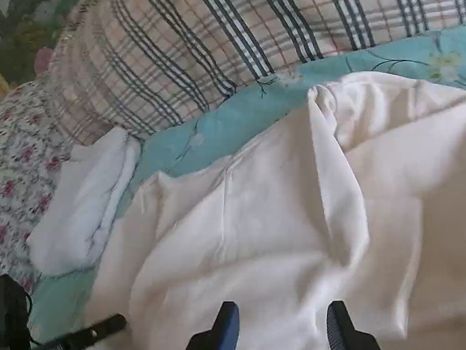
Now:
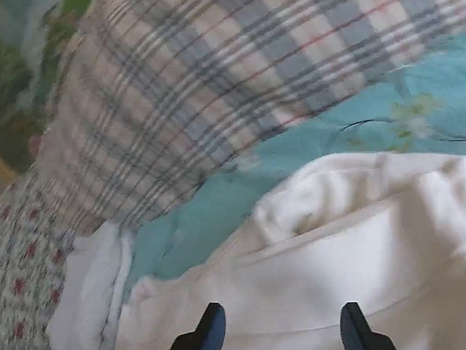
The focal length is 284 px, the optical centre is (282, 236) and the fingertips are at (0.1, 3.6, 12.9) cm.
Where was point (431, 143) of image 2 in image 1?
[456, 85]
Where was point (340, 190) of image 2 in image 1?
[381, 102]
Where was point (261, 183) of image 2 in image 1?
[301, 93]
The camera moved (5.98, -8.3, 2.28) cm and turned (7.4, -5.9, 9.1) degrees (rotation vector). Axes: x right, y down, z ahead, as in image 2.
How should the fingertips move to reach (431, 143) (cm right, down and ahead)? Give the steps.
Match in image 1: (456, 85)
Lens distortion: too large to triangulate
Depth ≈ 20.9 cm
Right of the camera ≈ 12.7 cm
Down from the camera ≈ -8.0 cm
From the fingertips = (right, down, depth) - fingertips = (12.7, -8.0, 20.9) - (0.1, 3.6, 12.9) = (12.6, -11.6, 8.0) cm
Between the fingers? no
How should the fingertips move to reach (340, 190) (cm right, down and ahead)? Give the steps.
Match in image 1: (381, 102)
Lens distortion: too large to triangulate
Depth ≈ 23.5 cm
Right of the camera = (x - centre x) × depth / focal length = (340 - 282) × 23.5 / 284 = 4.8 cm
Down from the camera = (y - centre y) × depth / focal length = (190 - 236) × 23.5 / 284 = -3.8 cm
From the fingertips = (right, down, depth) - fingertips = (4.8, -3.8, 23.5) - (0.1, 3.6, 12.9) = (4.7, -7.4, 10.6) cm
Between the fingers? no
